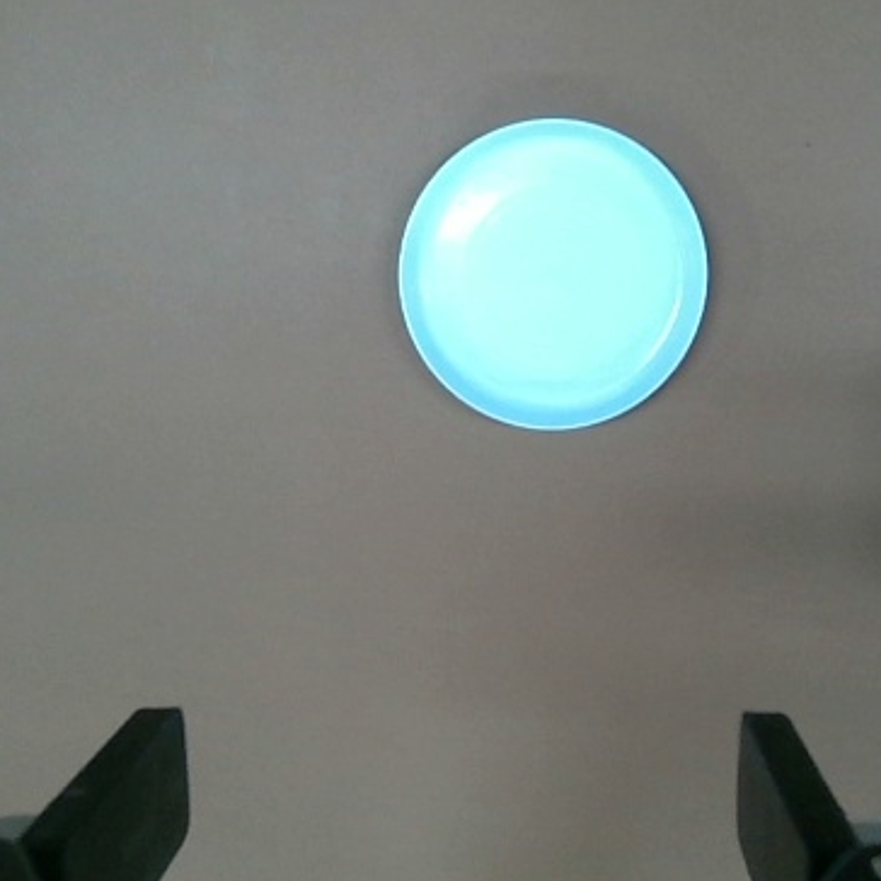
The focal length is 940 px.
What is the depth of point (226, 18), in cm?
57.1
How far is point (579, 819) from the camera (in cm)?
63.5
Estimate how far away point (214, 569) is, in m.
0.62
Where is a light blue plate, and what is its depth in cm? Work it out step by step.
Pixel: (553, 252)
Opposite edges: (483, 413), (622, 136)
Apparent size = √((622 − 483)² + (413 − 136)²) = 310 px
Actual size ≈ 18.6 cm
Depth = focal length × actual size ÷ apparent size = 940 × 18.6 ÷ 310 = 56.4 cm
